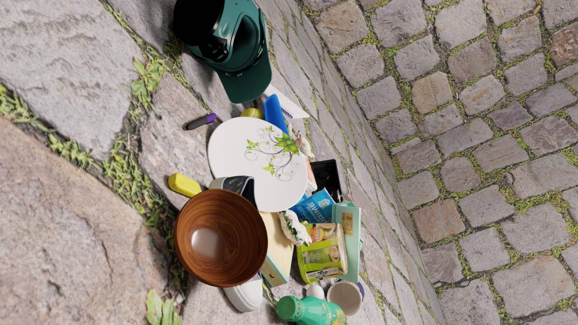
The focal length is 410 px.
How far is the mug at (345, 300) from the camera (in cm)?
105.6
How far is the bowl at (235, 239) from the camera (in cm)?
63.1
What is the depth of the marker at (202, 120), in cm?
83.3
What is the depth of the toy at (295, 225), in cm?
86.8
